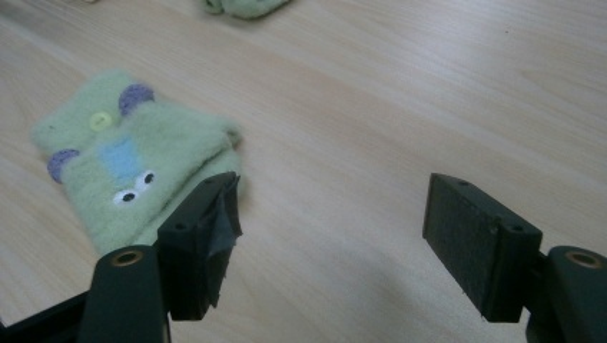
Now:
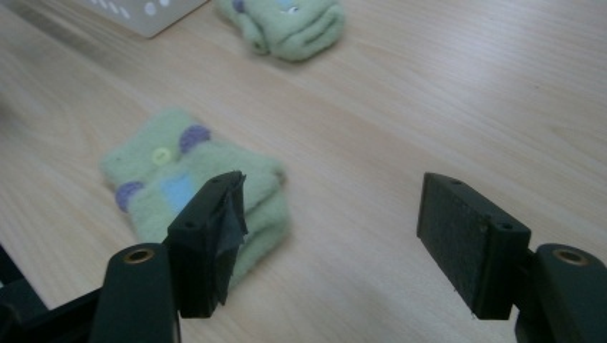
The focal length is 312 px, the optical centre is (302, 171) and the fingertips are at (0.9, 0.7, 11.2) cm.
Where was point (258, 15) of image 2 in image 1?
out of view
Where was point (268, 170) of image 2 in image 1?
[218, 128]
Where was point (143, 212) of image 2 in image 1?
[78, 180]
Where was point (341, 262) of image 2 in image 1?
[301, 221]
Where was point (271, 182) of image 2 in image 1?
[220, 139]
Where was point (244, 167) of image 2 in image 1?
[191, 127]
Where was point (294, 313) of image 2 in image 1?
[252, 278]
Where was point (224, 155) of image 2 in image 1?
[168, 114]
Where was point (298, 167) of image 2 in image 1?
[254, 126]
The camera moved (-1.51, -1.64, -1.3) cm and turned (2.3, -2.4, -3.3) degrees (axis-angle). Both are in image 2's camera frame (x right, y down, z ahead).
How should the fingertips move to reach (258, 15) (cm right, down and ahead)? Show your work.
Match in image 1: out of view, so can't triangulate
Estimated depth ≈ 23.1 cm
Right of the camera ≈ -3.3 cm
Down from the camera ≈ -11.7 cm
Offset = (right, down, depth) - fingertips = (-3.3, -11.7, 23.1) - (0.9, 0.7, 11.2) = (-4.2, -12.4, 11.9) cm
Between the fingers? no
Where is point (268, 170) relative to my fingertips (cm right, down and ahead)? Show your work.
Match in image 1: (218, 128)
Lens distortion: small
With the camera's turn undone = (218, 128) rotated by (-2.3, 2.4, 3.3) degrees = (234, 137)
Shift in x = 234 - 268 = -34 px
Pixels from centre = 234 - 302 = -68 px
Depth = (focal length · move right - pixels from centre · move ahead) / shift = (312 · (-1.51) - (-68) · (-1.3)) / (-34) = (-471.12 - 88.4) / (-34) = -559.52 / (-34) = 16.5 cm
Right of the camera = (x - centre x) · depth / focal length = (268 - 302) · 16.5 / 312 = -1.8 cm
Down from the camera = (y - centre y) · depth / focal length = (170 - 171) · 16.5 / 312 = -0.1 cm
Offset = (right, down, depth) - fingertips = (-1.8, -0.1, 16.5) - (0.9, 0.7, 11.2) = (-2.7, -0.8, 5.3) cm
Between the fingers? no
